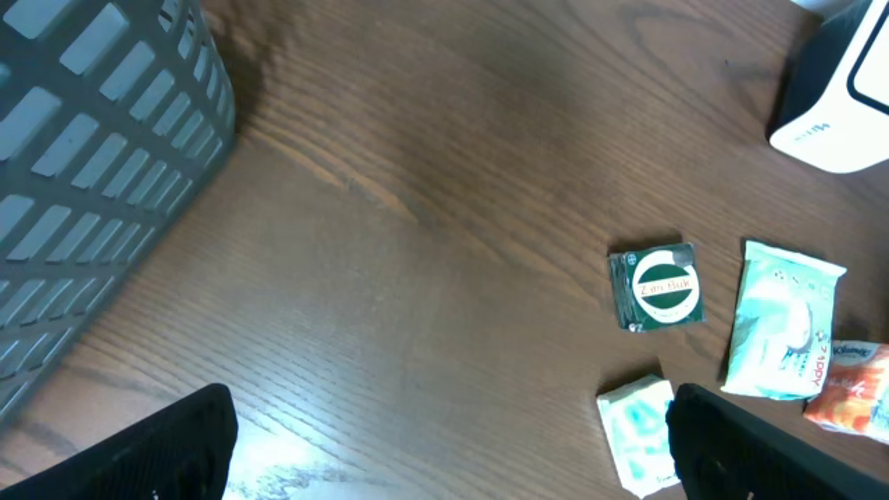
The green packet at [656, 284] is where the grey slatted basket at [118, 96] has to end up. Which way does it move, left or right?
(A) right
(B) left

A

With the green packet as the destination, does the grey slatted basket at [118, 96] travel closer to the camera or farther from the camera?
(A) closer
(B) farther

B

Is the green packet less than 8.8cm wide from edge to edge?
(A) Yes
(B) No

A

